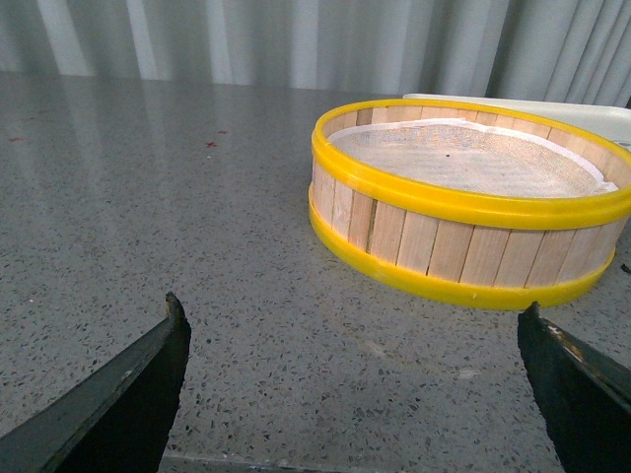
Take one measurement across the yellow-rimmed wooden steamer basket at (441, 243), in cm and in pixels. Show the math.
Real size ≈ 18.5 cm
Edge pixels: (312, 180), (622, 228)
Size in the image = √((622 − 312)² + (228 − 180)²) = 314 px
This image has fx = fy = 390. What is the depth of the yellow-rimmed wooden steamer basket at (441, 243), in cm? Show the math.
Depth = focal length × real size ÷ size in the image = 390 × 18.5 ÷ 314 = 23.0 cm
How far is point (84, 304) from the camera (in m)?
0.211
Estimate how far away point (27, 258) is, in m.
0.245
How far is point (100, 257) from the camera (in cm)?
24.9
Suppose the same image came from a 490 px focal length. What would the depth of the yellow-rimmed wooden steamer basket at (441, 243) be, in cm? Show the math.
Depth = focal length × real size ÷ size in the image = 490 × 18.5 ÷ 314 = 28.9 cm
